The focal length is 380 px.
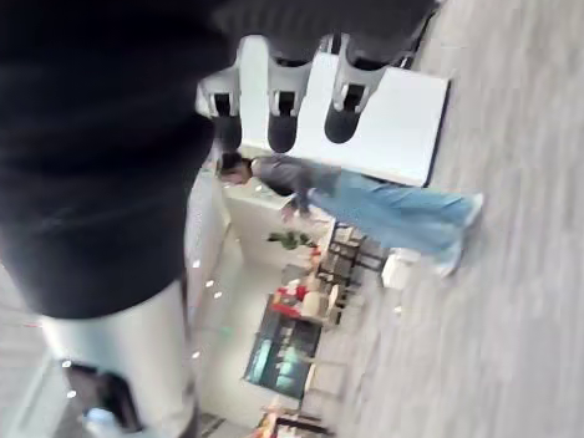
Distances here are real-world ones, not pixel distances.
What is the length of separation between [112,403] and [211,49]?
0.260ft

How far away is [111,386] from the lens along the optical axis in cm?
8.2

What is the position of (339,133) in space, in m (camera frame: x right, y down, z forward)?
(0.027, -0.050, 0.221)

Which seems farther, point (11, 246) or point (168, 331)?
point (168, 331)

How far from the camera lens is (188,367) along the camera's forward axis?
14.5 centimetres

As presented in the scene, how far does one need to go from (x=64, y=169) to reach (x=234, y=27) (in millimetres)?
52

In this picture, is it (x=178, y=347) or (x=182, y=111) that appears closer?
(x=182, y=111)

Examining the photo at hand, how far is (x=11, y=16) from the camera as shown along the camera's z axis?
0.044m

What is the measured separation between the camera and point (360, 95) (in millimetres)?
182

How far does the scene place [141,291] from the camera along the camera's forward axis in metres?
0.083

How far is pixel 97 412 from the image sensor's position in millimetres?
86

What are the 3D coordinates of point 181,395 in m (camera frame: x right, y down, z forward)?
(-0.042, 0.066, 0.141)

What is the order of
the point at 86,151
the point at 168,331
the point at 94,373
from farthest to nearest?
the point at 168,331, the point at 94,373, the point at 86,151

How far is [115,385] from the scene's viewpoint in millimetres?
83

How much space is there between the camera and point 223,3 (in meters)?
0.058

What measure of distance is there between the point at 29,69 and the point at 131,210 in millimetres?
27

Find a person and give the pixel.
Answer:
(367,208)

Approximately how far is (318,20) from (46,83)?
2.59 inches
